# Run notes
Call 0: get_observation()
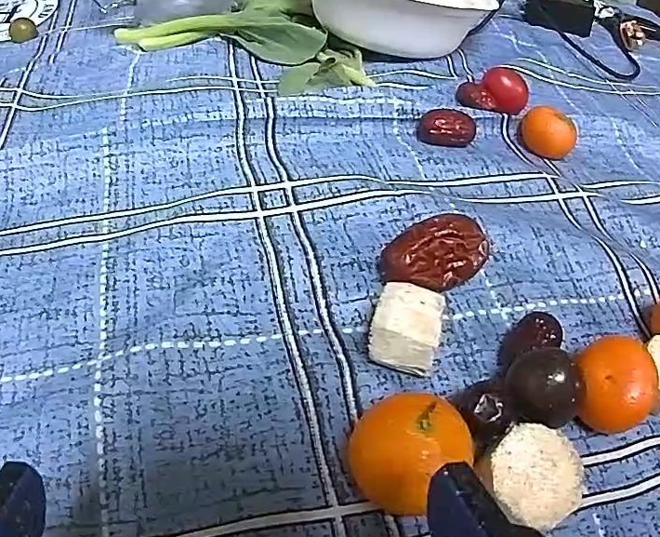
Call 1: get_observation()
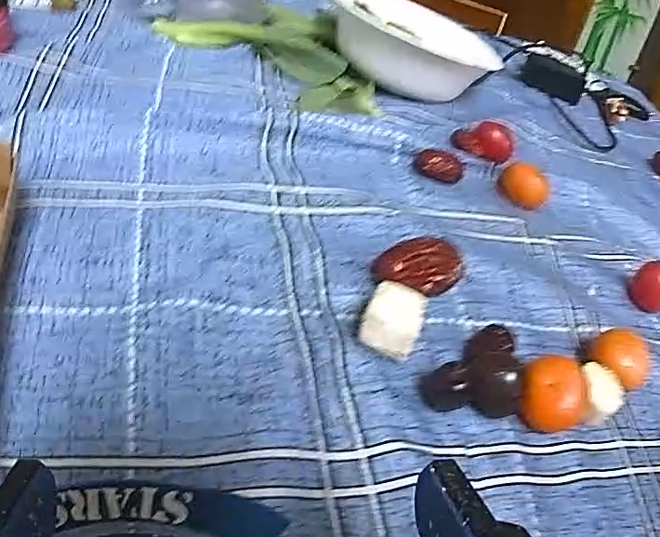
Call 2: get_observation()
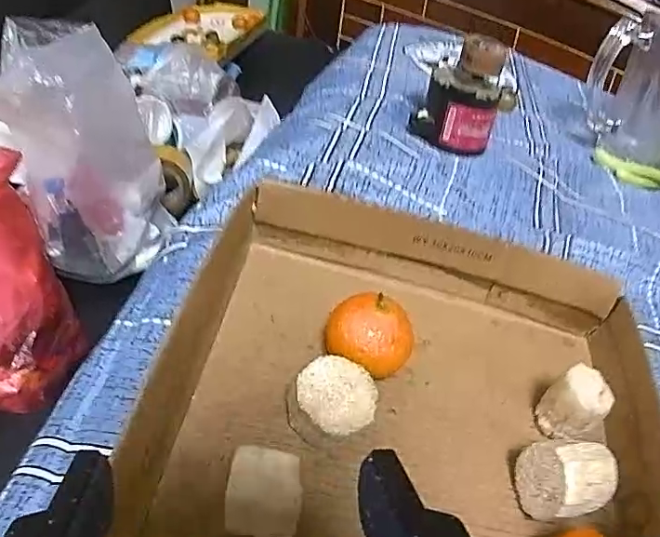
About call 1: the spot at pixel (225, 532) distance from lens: 17 cm
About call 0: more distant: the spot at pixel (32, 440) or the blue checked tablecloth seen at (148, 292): The blue checked tablecloth seen at (148, 292)
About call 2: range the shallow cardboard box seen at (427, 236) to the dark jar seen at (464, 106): 18 cm
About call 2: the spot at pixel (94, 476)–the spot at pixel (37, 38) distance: 69 cm
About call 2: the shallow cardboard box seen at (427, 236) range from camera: 28 cm
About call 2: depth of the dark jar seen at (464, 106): 41 cm
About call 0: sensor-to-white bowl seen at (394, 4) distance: 34 cm
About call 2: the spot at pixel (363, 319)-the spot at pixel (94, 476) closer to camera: The spot at pixel (94, 476)
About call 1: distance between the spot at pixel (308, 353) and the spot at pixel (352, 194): 12 cm
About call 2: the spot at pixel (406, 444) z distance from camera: 22 cm
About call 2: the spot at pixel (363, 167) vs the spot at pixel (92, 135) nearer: The spot at pixel (363, 167)
